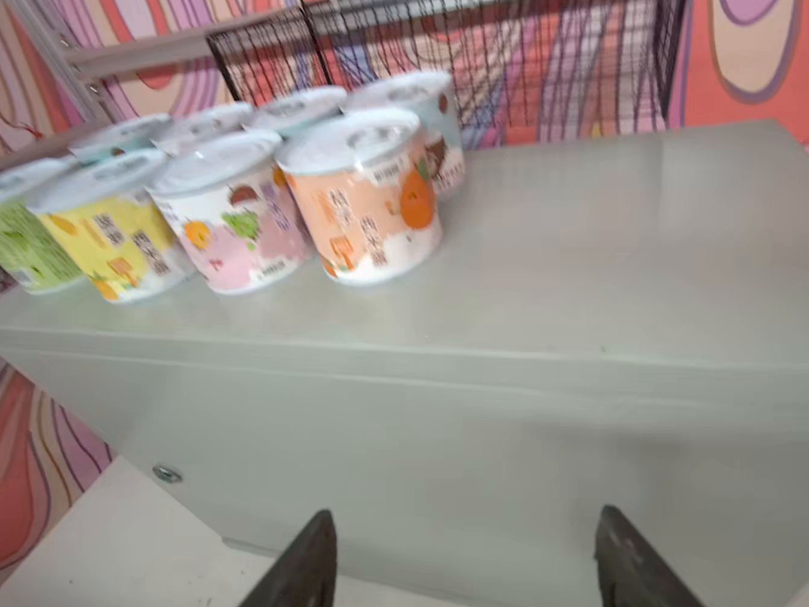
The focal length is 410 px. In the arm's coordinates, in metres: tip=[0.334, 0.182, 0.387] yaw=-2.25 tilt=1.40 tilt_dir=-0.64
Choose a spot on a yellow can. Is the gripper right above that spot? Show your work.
Yellow can: at (98, 213)
Where the gripper would land: (471, 576)
Offset right in the image: about -0.191 m
Offset up in the image: about 0.160 m
Image right, in the arm's axes = (cos(yaw), sin(yaw)) = (cos(-2.25), sin(-2.25)) = (-0.628, -0.778)
Image up, in the arm's axes = (-sin(yaw), cos(yaw)) = (0.778, -0.628)
Move = offset right * image right + offset up * image up = -0.191 * (-0.628, -0.778) + 0.160 * (0.778, -0.628) = (0.244, 0.048) m
Target = tip + move = (0.334, 0.182) + (0.244, 0.048) = (0.578, 0.230) m
Distance to move = sqrt(0.244^2 + 0.048^2) = 0.249 m
Lined up (within 0.02 m)? 0.249 >= 0.02, so no
